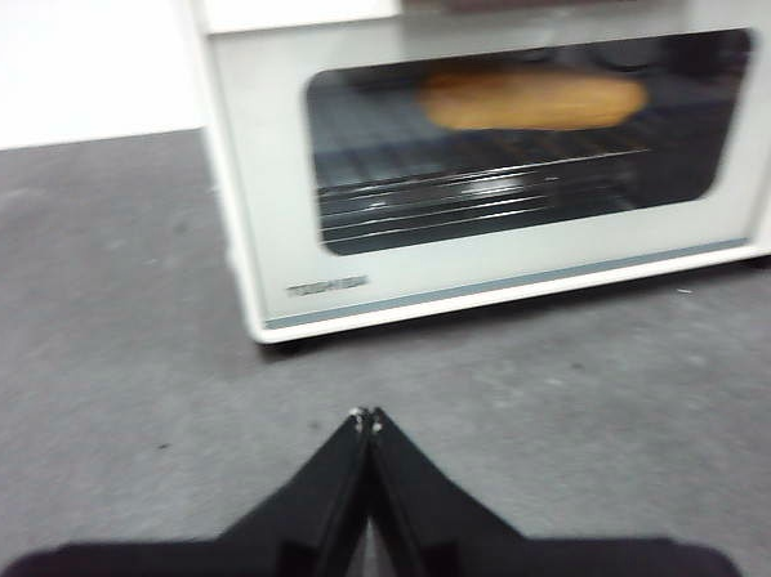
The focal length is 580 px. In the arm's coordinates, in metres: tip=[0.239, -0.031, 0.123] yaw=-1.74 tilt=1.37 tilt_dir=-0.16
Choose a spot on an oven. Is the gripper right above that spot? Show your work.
Oven: at (423, 157)
Spot straight below the gripper: below the picture
Offset right in the picture ≈ 0.025 m
Offset up in the picture ≈ 0.177 m
Picture right, in the arm's axes = (cos(yaw), sin(yaw)) = (cos(-1.74), sin(-1.74)) = (-0.168, -0.986)
Picture up, in the arm's axes = (-sin(yaw), cos(yaw)) = (0.986, -0.168)
Move = offset right · picture right + offset up · picture up = 0.025 · (-0.168, -0.986) + 0.177 · (0.986, -0.168) = (0.170, -0.054) m
Goal = tip + move = (0.239, -0.031) + (0.170, -0.054) = (0.409, -0.085) m
Distance to move = √(0.170² + (-0.054)²) = 0.178 m
Lined up (within 0.02 m)? 0.178 ≥ 0.02, so no
